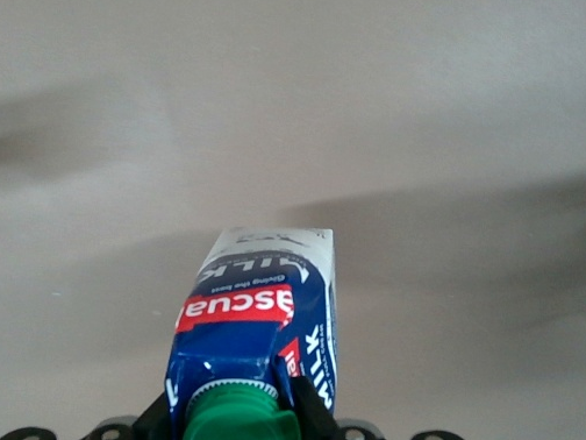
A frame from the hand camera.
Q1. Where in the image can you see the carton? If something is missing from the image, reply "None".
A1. (255, 298)

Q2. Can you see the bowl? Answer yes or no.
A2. no

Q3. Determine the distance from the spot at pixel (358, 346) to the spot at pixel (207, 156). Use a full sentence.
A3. The distance of the spot at pixel (358, 346) from the spot at pixel (207, 156) is about 23.3 centimeters.

